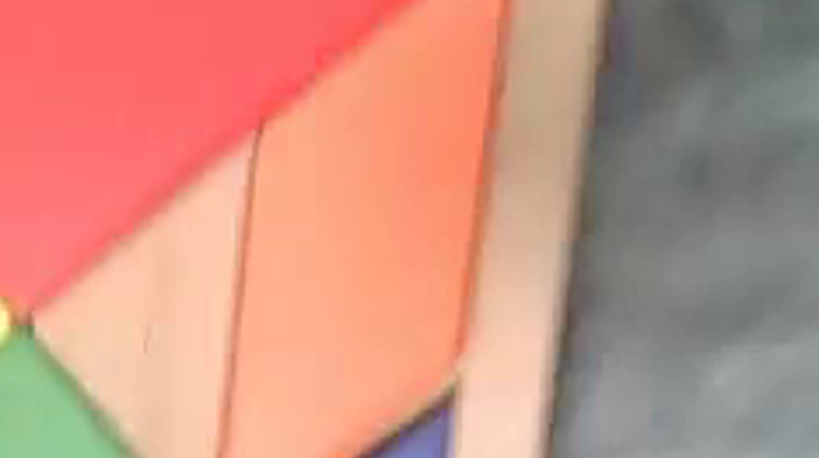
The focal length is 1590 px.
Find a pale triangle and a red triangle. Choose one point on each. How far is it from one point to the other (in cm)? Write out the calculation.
Pale triangle: at (145, 319), depth ≈ 19.3 cm
Red triangle: at (50, 54), depth ≈ 19.0 cm
Offset across the image ≈ 3.4 cm
Depth offset = 19.3 − 19.0 = 0.3 cm
Total distance = √(offset across the image² + depth offset²) = √(3.4² + 0.3²) = 3.4 cm
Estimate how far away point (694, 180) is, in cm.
17.8
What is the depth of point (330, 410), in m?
0.189
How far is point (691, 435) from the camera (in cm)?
18.3
